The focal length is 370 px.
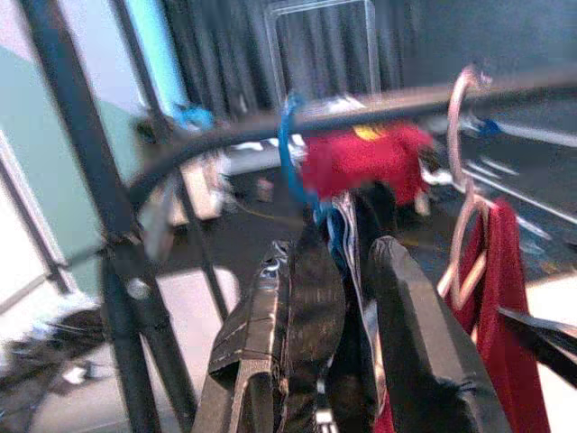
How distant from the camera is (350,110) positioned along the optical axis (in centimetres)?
22.6

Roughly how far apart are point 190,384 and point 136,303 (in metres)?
0.098

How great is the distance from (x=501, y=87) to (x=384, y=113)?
78 millimetres

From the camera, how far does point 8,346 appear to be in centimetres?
89.2

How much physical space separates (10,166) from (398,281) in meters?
1.304

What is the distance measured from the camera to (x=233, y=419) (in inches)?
2.62

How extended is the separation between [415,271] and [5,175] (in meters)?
1.277

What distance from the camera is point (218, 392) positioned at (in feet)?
0.216

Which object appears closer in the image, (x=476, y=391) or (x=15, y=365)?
(x=476, y=391)

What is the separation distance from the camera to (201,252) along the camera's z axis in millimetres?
661

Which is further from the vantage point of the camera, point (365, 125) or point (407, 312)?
point (365, 125)

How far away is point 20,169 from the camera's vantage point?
110.2cm

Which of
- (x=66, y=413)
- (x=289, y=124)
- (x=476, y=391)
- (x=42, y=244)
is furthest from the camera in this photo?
(x=42, y=244)

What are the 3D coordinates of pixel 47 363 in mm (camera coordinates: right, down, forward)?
(-567, 355, 843)

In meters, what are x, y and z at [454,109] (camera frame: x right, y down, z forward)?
(0.101, -0.062, 0.225)

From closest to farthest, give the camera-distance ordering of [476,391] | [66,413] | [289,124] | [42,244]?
[476,391] → [289,124] → [66,413] → [42,244]

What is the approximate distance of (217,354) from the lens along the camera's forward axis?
7.1 centimetres

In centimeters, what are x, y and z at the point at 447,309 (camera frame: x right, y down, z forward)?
(3.2, 2.0, 7.5)

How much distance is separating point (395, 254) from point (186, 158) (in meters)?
0.183

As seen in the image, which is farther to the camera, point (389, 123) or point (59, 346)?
point (59, 346)

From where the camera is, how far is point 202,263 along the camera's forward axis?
0.659 meters

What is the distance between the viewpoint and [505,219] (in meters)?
0.263

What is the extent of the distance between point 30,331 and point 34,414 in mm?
240
